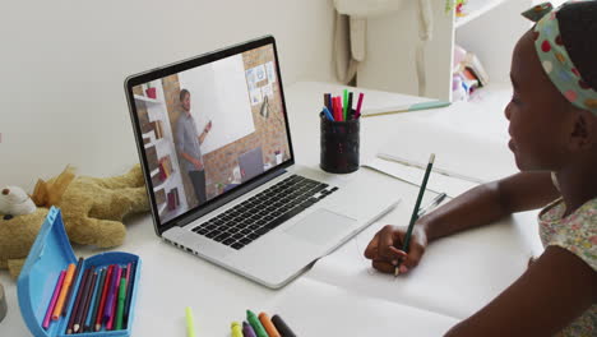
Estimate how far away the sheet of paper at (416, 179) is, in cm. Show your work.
Edge pixels: (364, 163), (465, 190)
True size parallel to the image plane ≈ 19.8 cm
Size in the image = sqrt((465 - 364)^2 + (190 - 163)^2) = 105 px
Focal length ≈ 580 px
Distance from the camera = focal length * true size / size in the image = 580 * 19.8 / 105 = 109.4 cm
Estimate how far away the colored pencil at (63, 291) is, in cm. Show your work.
Edge pixels: (73, 263), (54, 320)
True size parallel to the image plane ≈ 8.0 cm
Size in the image = sqrt((73 - 54)^2 + (320 - 263)^2) = 60 px
Distance from the camera = focal length * true size / size in the image = 580 * 8.0 / 60 = 77.3 cm
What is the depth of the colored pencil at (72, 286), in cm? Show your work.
Edge pixels: (82, 257), (61, 316)
True size parallel to the image plane ≈ 8.7 cm
Size in the image = sqrt((82 - 61)^2 + (316 - 257)^2) = 63 px
Distance from the camera = focal length * true size / size in the image = 580 * 8.7 / 63 = 80.1 cm
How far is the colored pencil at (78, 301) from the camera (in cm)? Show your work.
Edge pixels: (87, 268), (69, 333)
True size parallel to the image plane ≈ 8.8 cm
Size in the image = sqrt((87 - 69)^2 + (333 - 268)^2) = 67 px
Distance from the camera = focal length * true size / size in the image = 580 * 8.8 / 67 = 76.2 cm
